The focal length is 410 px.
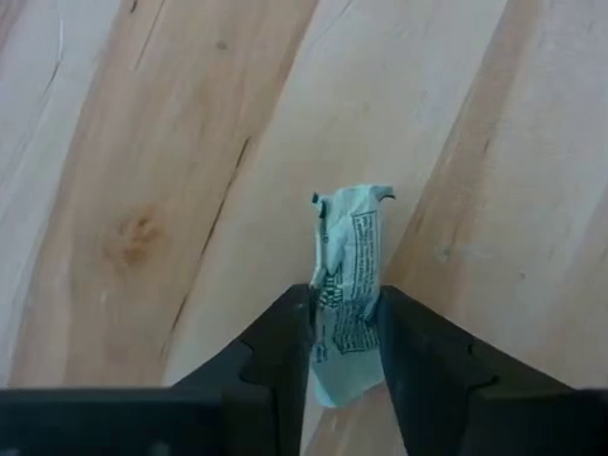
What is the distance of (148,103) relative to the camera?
9.8cm

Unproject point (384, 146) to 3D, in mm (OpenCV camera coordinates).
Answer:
(20, -20, 102)

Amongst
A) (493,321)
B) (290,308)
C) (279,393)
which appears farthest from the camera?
(493,321)

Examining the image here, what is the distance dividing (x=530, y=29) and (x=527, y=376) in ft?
0.277

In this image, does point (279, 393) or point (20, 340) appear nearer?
point (279, 393)

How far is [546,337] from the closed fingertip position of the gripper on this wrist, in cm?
5.7

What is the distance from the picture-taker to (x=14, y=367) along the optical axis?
105 millimetres

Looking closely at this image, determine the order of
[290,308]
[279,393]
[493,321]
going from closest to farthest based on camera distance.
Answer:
[279,393], [290,308], [493,321]

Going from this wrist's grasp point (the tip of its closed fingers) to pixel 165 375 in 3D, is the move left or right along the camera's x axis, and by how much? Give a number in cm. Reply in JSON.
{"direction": "left", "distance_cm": 4.7}

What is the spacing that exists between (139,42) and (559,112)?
104 millimetres

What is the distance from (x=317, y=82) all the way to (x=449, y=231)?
50 millimetres

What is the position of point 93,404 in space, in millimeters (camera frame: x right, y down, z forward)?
(-18, 15, 35)

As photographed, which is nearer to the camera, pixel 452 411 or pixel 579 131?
pixel 452 411

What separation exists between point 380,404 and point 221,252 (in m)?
0.060

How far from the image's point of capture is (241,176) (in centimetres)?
10.1

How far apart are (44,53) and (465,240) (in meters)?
0.112

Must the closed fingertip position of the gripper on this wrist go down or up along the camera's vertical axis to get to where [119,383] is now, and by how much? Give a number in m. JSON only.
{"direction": "down", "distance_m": 0.021}

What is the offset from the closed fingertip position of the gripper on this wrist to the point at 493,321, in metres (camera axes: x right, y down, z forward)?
(0.041, 0.005, 0.001)

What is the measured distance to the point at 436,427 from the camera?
69mm

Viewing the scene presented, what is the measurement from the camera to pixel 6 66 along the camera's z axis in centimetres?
9.5

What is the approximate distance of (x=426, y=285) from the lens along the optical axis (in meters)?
0.108

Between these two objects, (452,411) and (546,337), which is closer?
(452,411)

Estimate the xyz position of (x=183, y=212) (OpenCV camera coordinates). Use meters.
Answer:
(-0.030, -0.004, 0.102)

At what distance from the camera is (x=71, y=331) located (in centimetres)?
10.4

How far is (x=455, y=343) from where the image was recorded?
72mm

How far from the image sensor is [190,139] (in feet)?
0.326
